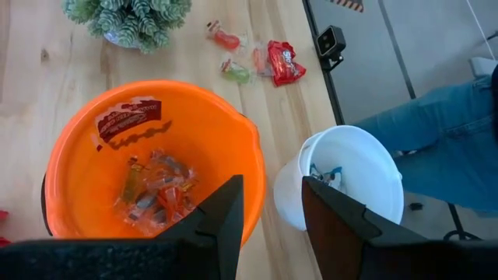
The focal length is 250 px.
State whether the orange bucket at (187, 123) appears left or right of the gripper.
It's left for the orange bucket at (187, 123).
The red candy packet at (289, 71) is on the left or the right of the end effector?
Right for the red candy packet at (289, 71).
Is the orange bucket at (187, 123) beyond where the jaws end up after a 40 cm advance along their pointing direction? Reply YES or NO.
NO
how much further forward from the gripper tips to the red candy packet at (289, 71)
It's 36.7 cm.
